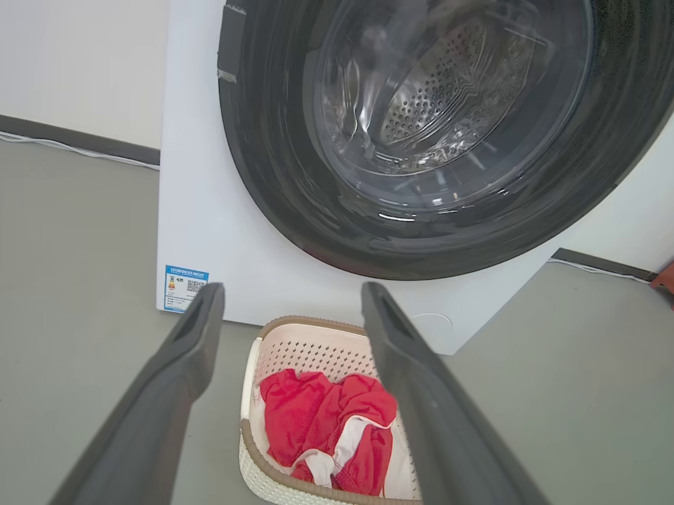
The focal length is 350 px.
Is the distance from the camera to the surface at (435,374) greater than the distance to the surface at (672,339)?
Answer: Nope.
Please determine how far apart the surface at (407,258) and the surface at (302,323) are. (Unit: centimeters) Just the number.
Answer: 18.3
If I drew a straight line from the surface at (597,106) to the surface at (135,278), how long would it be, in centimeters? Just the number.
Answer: 74.8
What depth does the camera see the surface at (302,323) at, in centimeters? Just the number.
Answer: 52.0
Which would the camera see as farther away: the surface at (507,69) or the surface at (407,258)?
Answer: surface at (407,258)
